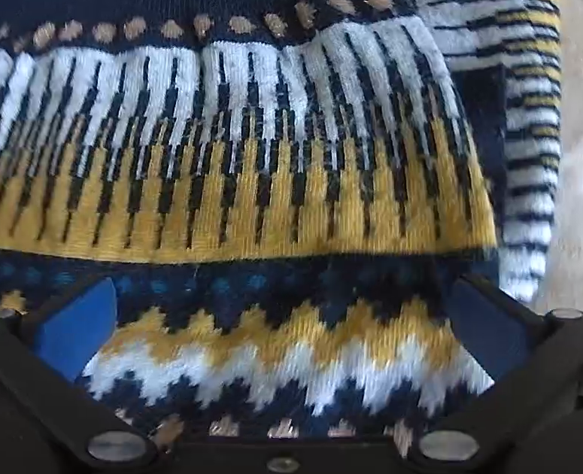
From where the picture was taken, the spot at [142, 136] is about 20.0 cm away.
Measured from the camera, the spot at [432, 169] is 17.8 cm away.
From where the picture was taken, the spot at [340, 2] is about 20.6 cm away.
